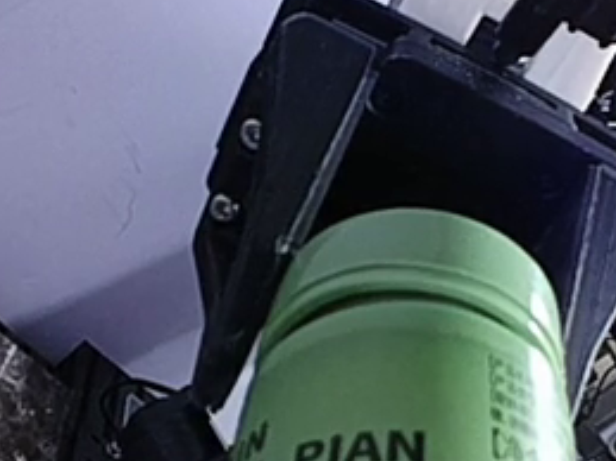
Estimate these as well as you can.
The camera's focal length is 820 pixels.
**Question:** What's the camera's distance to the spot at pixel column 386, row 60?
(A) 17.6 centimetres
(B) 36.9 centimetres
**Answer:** A

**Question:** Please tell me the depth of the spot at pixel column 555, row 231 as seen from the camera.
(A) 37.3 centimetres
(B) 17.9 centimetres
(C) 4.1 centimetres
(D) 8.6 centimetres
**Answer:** B

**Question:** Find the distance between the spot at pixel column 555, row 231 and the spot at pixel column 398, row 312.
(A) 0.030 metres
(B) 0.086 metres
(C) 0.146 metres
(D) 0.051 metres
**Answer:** B

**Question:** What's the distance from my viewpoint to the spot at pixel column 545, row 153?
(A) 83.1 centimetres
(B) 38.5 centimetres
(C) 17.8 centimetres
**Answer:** C

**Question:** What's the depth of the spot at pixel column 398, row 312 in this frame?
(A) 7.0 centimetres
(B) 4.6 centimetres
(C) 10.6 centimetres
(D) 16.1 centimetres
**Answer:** C

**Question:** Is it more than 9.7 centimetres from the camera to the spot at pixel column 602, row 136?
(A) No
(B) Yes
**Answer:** B

